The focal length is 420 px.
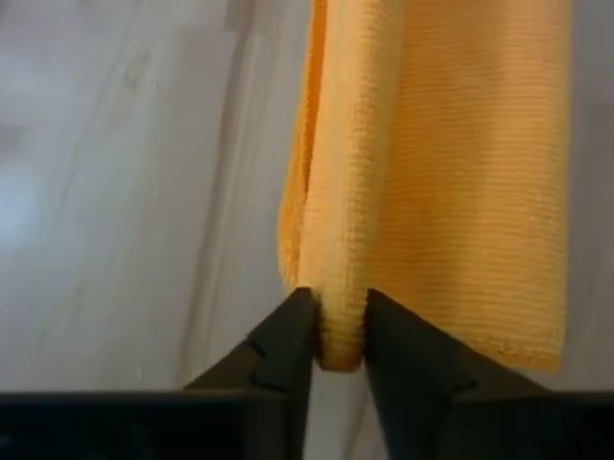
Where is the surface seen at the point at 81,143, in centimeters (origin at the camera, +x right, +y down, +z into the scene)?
(-8.4, -3.2, 15.1)

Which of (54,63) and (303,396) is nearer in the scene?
(303,396)

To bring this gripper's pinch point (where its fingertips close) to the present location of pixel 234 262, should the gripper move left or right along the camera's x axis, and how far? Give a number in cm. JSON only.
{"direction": "left", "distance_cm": 3.2}

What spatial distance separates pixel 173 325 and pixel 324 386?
0.174ft

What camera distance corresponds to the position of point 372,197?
3.93 inches

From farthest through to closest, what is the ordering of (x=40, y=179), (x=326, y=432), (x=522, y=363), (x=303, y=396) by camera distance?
(x=40, y=179)
(x=326, y=432)
(x=522, y=363)
(x=303, y=396)

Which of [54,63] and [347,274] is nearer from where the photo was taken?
[347,274]

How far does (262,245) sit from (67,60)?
0.11 meters

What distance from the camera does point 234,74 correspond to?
0.15 meters

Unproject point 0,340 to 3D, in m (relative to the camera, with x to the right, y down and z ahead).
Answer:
(-0.108, 0.039, 0.142)

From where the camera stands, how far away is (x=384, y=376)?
0.08 metres

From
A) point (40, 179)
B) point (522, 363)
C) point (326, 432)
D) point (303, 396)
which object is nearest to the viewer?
point (303, 396)

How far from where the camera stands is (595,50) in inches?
5.24

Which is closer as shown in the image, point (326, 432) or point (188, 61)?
point (326, 432)

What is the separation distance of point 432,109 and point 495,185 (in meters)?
0.03

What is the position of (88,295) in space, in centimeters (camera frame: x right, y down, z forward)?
(-7.6, 2.3, 14.1)

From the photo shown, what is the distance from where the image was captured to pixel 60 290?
5.62 inches

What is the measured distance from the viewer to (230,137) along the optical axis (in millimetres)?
144

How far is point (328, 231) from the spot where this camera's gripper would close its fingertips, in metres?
0.02

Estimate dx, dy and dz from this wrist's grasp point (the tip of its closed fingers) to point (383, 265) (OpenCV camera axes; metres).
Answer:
(0.012, -0.011, 0.000)

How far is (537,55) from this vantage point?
0.12 meters

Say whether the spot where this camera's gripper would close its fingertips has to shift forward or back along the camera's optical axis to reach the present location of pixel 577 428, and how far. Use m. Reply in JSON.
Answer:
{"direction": "back", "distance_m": 0.074}

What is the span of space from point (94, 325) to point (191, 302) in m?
0.04

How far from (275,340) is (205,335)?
0.07 m

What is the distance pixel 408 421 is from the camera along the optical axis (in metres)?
0.07

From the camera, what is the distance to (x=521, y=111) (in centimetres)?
11.2
